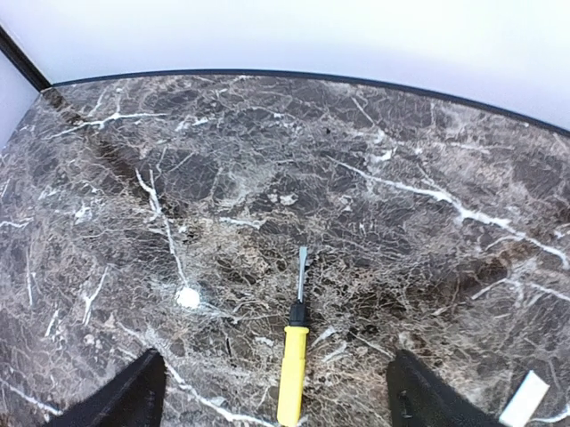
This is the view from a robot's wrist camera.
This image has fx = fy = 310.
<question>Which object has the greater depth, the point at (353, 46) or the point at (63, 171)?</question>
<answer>the point at (63, 171)</answer>
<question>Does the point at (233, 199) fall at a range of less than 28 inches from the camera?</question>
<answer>yes</answer>
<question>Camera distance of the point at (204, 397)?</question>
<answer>8.9 inches</answer>
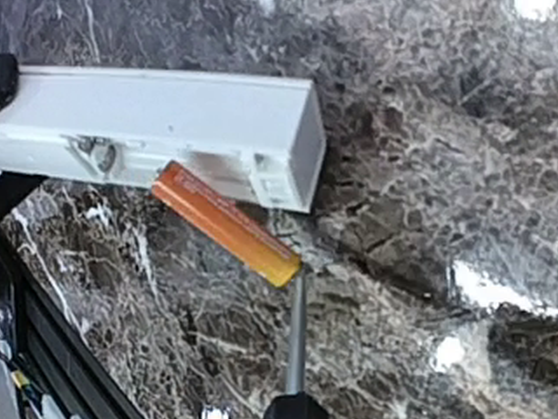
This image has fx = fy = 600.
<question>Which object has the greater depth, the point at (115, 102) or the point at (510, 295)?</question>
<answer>the point at (115, 102)</answer>
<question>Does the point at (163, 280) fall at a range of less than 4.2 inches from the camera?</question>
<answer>no</answer>
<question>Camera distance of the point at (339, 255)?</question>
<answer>6.3 inches</answer>
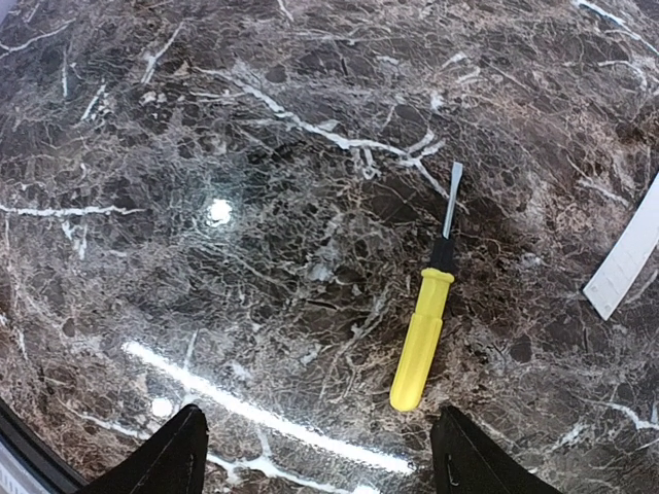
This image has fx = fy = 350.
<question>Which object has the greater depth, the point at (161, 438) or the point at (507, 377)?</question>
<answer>the point at (507, 377)</answer>
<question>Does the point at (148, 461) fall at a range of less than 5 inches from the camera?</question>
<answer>yes</answer>
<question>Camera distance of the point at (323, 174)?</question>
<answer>8.6 inches</answer>
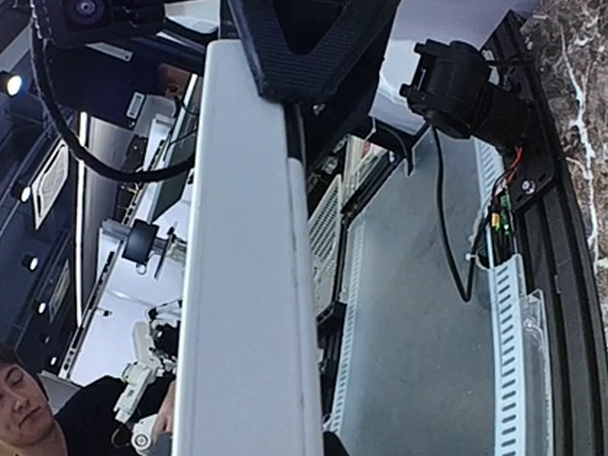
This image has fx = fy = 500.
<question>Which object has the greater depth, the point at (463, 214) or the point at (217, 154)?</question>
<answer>the point at (463, 214)</answer>
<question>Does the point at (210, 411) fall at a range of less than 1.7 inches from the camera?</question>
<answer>no</answer>
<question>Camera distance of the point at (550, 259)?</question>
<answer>16.5 inches</answer>
